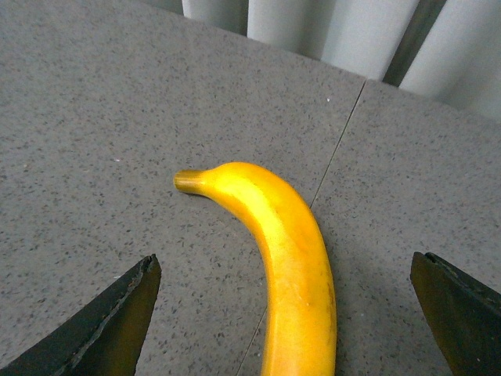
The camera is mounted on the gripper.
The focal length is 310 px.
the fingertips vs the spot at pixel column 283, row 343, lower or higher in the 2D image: higher
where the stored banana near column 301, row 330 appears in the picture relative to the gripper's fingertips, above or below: below
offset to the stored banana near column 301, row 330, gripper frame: right: 1.7 centimetres; down: 6.6 centimetres; forward: 2.2 centimetres
